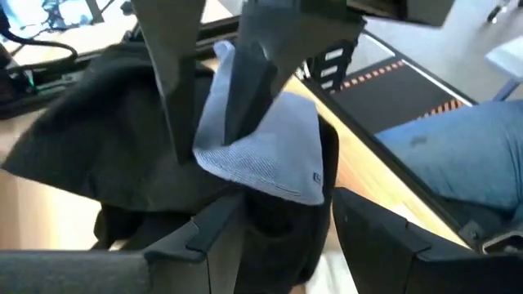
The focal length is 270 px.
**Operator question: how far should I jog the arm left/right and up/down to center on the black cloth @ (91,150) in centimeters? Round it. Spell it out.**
left eleven centimetres, up zero centimetres

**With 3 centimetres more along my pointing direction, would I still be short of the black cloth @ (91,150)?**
yep

